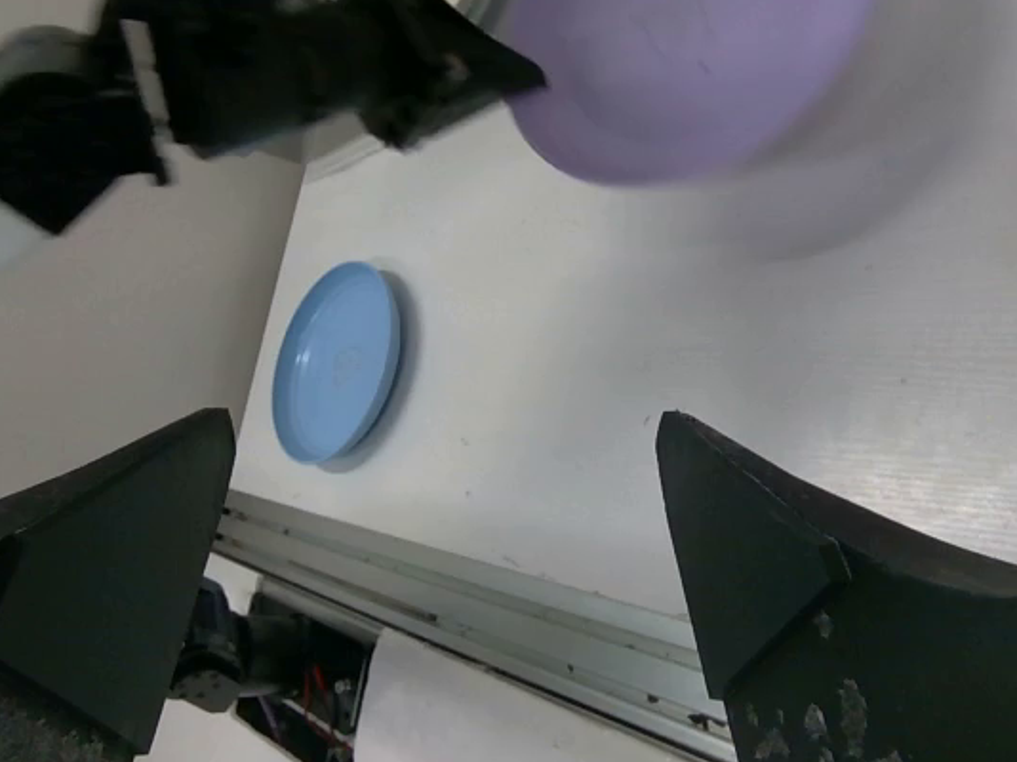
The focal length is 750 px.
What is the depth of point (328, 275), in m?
0.754
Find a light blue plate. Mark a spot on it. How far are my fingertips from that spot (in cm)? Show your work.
Where the fingertips would meet: at (440, 430), depth ≈ 14.9 cm
Light blue plate: at (336, 366), depth ≈ 73.2 cm
Forward = object depth - fingertip depth = 73.2 - 14.9 = 58.3 cm
Right of the fingertips ≈ -12.5 cm
Down from the fingertips ≈ 1.3 cm
Straight-line distance = sqrt(forward^2 + right^2 + down^2) = sqrt(58.3^2 + (-12.5)^2 + 1.3^2) = 59.6 cm
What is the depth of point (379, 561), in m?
0.615
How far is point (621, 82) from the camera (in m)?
0.407
